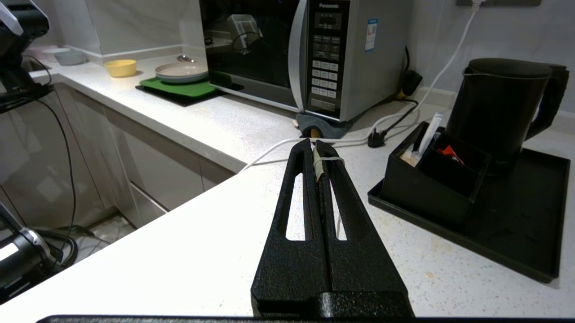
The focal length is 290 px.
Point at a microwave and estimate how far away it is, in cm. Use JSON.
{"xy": [304, 55], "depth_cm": 63.4}
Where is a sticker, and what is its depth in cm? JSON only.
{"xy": [372, 24], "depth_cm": 61.7}
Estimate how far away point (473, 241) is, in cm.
37.6
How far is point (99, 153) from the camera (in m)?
1.34
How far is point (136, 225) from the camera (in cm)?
144.3
